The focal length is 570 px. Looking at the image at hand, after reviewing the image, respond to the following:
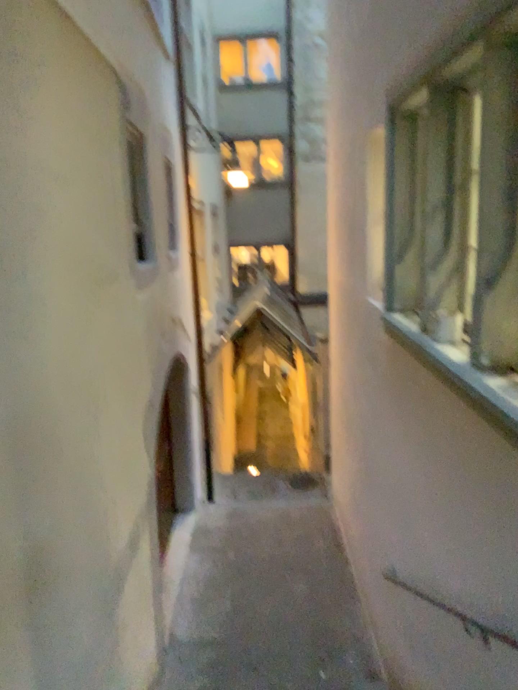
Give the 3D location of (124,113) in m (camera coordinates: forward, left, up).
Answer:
(3.88, 0.91, 1.53)

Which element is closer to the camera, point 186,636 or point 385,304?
point 385,304

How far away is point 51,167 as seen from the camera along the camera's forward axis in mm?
2279

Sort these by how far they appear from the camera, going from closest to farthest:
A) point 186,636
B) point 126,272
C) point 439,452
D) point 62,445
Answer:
point 62,445
point 439,452
point 126,272
point 186,636

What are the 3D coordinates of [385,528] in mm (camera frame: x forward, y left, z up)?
(3686, -831, -1241)

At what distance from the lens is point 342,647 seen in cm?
446

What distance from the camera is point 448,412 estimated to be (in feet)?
7.89

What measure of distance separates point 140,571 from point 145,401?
46.4 inches

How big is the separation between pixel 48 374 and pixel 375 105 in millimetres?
2765

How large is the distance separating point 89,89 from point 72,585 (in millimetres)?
2371

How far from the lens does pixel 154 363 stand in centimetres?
462

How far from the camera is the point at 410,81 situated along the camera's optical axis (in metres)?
2.88

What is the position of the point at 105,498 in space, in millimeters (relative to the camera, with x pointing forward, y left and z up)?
(2936, 789, -835)

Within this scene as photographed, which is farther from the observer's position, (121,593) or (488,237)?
(121,593)

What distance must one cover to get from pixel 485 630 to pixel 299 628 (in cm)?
304

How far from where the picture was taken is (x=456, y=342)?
2.35 meters

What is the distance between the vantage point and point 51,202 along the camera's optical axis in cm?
226

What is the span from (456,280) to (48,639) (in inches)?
83.5

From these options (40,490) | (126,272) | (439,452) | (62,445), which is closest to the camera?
(40,490)

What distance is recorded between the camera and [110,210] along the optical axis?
130 inches

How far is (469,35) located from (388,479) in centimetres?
250

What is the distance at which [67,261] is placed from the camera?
2441 millimetres
